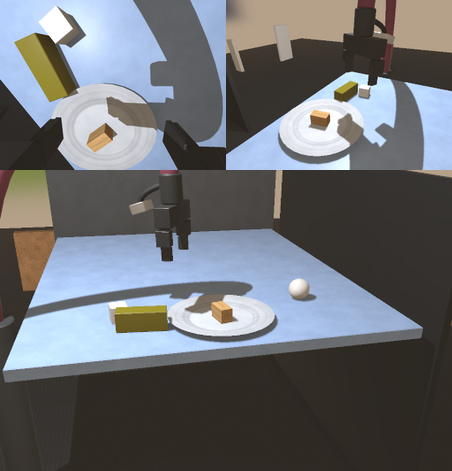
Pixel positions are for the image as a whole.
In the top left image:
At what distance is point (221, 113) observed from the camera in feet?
0.885

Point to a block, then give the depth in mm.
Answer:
(100, 137), 252 mm

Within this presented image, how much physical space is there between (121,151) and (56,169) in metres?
1.407

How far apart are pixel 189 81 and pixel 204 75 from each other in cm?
3.2

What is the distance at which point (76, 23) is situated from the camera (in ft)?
0.718

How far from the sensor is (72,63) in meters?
0.242

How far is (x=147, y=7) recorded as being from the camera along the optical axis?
208 mm

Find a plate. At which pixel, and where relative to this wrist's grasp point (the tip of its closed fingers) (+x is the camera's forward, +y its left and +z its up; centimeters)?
(111, 111), offset (15.5, 0.3, -1.9)

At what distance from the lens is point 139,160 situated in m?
0.301

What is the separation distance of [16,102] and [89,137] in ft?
3.648

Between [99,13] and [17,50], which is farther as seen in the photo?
[17,50]

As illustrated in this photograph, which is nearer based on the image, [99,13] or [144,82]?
[99,13]

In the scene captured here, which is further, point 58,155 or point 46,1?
point 58,155

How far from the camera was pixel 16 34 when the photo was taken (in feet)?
0.746

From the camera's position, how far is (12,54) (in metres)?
0.240

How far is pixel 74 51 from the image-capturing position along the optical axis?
0.771ft

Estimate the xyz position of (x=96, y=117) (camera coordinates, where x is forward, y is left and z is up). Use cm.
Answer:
(27.7, 4.2, -8.0)

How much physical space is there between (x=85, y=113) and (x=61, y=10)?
8.48 inches

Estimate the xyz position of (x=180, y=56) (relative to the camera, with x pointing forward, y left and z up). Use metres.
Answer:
(0.233, -0.141, 0.059)
